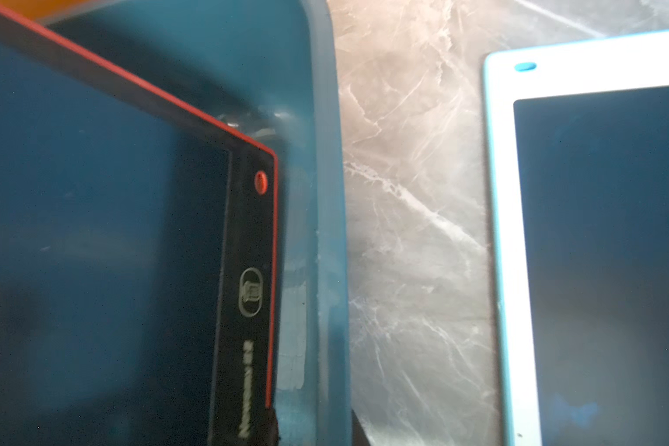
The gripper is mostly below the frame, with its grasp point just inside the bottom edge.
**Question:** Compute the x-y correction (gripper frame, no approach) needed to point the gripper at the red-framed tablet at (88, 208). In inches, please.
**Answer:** Shift 3.1 in left and 2.2 in up.

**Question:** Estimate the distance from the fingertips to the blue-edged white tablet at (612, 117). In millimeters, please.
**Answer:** Something like 184 mm.

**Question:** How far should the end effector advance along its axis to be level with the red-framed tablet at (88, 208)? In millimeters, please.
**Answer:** 36 mm.

